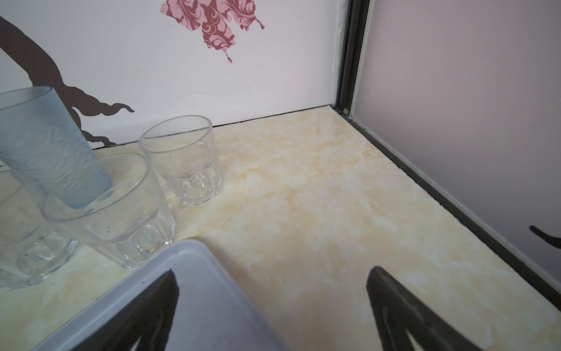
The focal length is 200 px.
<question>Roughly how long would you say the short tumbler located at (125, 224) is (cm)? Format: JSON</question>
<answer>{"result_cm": 10.8}</answer>
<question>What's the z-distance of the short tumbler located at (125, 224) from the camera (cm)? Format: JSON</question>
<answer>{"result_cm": 17.5}</answer>
